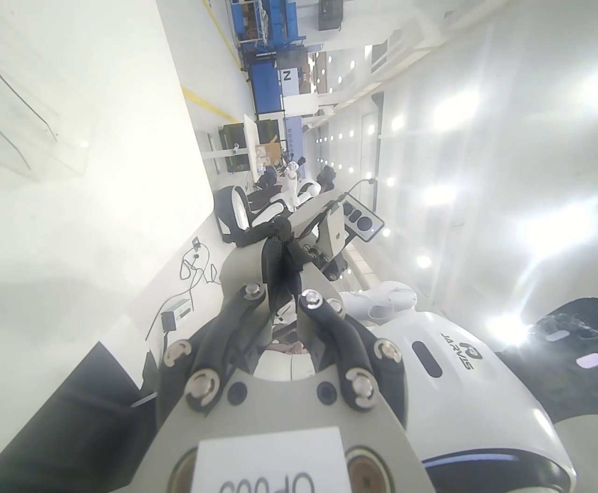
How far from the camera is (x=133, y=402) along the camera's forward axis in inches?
24.86

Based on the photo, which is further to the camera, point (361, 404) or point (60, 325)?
point (60, 325)

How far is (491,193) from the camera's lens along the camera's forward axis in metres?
3.366

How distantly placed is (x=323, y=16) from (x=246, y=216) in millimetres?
5237

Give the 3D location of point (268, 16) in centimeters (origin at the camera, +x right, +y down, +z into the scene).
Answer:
(-43.7, -530.8, 483.3)

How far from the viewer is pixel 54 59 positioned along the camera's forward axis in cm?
24.6

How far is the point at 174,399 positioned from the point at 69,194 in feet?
1.004

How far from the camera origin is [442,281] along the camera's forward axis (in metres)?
4.440

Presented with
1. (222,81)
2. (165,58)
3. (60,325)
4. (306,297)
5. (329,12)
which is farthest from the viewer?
(329,12)

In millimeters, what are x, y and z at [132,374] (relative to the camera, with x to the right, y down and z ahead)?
(-491, 410, 661)

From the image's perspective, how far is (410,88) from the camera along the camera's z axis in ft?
15.085

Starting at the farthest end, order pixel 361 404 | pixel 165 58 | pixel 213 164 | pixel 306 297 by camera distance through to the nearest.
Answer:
pixel 213 164, pixel 165 58, pixel 306 297, pixel 361 404

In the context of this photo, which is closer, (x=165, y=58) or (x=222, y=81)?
(x=165, y=58)

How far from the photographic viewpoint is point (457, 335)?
0.408 meters

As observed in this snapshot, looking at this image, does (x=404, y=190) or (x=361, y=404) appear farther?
(x=404, y=190)

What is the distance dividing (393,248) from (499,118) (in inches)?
128.52

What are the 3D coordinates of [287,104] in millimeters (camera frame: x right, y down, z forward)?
(-4, -4138, 6134)

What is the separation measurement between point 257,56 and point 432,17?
384.4 centimetres

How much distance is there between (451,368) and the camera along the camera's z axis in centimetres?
35.8

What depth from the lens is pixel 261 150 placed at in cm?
234.2

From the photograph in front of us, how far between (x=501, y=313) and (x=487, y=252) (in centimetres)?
104.2

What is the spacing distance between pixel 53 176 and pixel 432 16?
19.912ft

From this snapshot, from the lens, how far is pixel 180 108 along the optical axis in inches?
21.42
